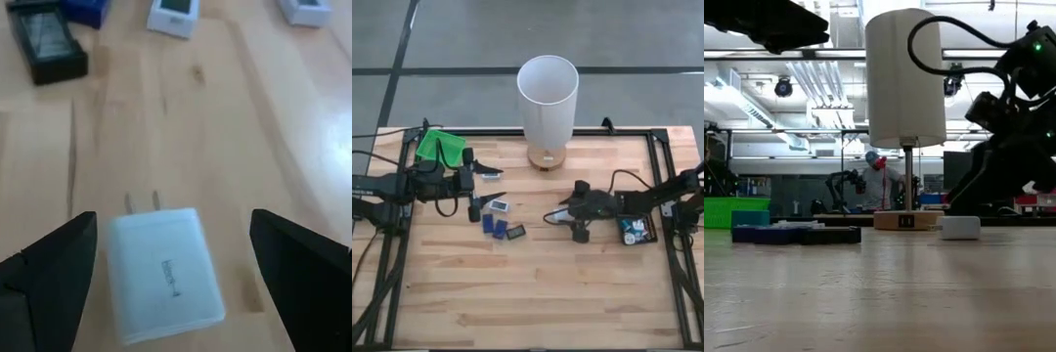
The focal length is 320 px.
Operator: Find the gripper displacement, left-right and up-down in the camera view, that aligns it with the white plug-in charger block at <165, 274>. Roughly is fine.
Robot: left: 5 millimetres and down: 19 millimetres
